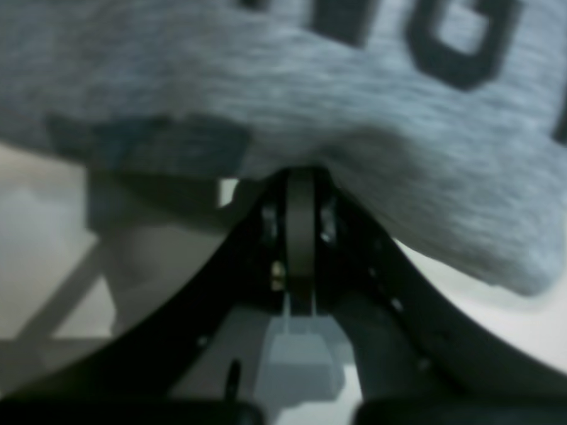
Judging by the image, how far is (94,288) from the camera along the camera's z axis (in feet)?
0.363

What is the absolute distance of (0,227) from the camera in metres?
0.108

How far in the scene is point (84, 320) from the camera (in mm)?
112

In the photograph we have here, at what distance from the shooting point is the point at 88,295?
111mm

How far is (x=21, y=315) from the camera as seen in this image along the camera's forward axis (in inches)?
4.46

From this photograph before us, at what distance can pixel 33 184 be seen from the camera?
0.350ft

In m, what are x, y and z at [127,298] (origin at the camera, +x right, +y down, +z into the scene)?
(-0.046, 0.026, 0.111)

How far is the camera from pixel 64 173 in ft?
0.349

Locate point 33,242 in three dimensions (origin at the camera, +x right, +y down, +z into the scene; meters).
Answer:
(-0.071, 0.009, 0.109)

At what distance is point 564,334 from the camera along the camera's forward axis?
105 millimetres

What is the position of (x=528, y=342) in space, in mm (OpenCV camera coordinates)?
(82, 44, 106)

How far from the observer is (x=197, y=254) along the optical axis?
0.352 feet
